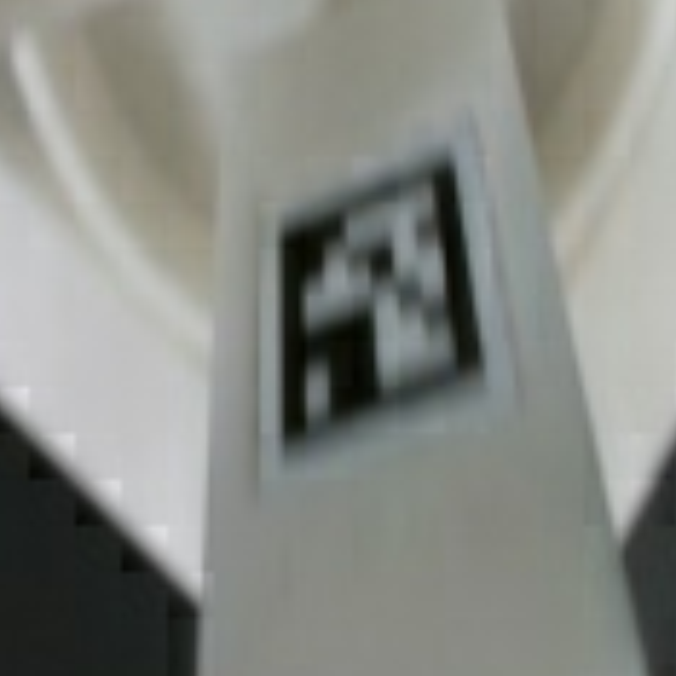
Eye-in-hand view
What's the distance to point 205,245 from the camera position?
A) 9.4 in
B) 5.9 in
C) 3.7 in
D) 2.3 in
B
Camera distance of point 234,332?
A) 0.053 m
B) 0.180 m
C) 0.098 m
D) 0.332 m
C
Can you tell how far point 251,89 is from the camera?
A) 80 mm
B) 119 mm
B
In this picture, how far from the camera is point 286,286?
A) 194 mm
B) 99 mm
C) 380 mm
B
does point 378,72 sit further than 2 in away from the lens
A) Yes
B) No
A
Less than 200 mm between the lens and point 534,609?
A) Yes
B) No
A
